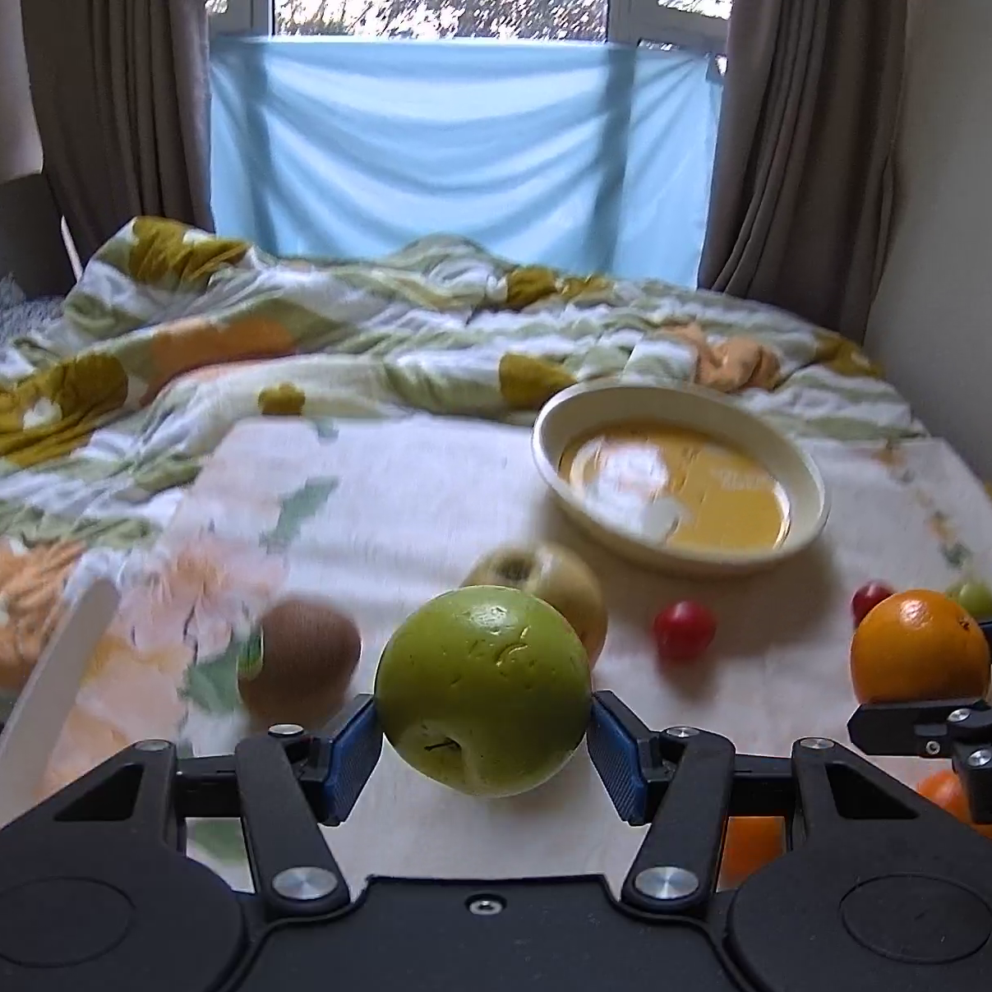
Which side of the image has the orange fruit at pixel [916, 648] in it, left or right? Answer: right
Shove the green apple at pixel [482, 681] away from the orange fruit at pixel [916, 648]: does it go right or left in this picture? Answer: left
